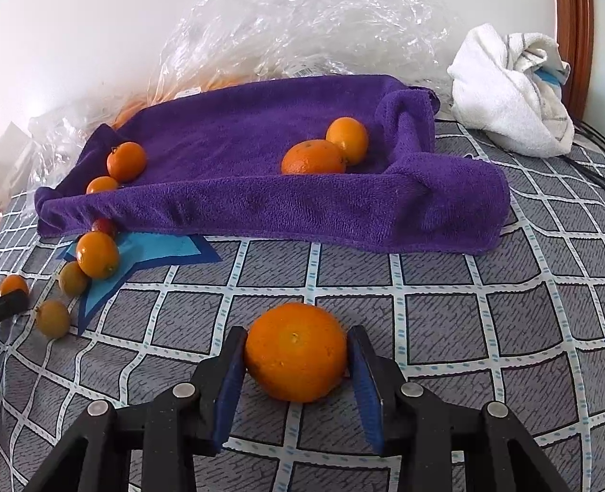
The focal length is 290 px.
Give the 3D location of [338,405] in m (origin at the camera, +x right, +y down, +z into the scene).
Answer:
(0.014, 0.062, 0.102)

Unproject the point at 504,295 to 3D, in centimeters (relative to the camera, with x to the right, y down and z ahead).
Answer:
(9.9, 2.3, 11.8)

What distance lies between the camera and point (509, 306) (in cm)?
11.4

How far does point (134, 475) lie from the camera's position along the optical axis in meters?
0.082

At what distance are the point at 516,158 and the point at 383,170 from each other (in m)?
0.137

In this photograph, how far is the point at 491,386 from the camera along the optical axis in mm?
92

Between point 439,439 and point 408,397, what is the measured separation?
1.8 cm

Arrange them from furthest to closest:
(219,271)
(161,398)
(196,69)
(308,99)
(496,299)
(196,69)
(308,99)
(219,271)
(496,299)
(161,398)

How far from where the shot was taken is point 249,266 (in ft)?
0.526

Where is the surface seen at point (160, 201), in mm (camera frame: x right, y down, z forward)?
(-90, -29, 171)

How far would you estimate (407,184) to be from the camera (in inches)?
5.28

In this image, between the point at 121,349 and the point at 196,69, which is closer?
the point at 121,349

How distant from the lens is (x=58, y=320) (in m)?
0.136

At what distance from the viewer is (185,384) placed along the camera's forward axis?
75mm

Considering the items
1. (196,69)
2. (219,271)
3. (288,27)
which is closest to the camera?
(219,271)

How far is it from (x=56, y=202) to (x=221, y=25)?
1.082 feet

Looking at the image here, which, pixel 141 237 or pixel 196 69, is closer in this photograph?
pixel 141 237

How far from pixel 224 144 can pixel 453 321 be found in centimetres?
24.1

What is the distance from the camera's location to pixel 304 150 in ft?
0.574

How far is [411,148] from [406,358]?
120 millimetres

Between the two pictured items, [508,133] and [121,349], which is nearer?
[121,349]

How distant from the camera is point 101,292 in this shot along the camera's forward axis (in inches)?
6.50

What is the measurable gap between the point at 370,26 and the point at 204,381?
414 mm
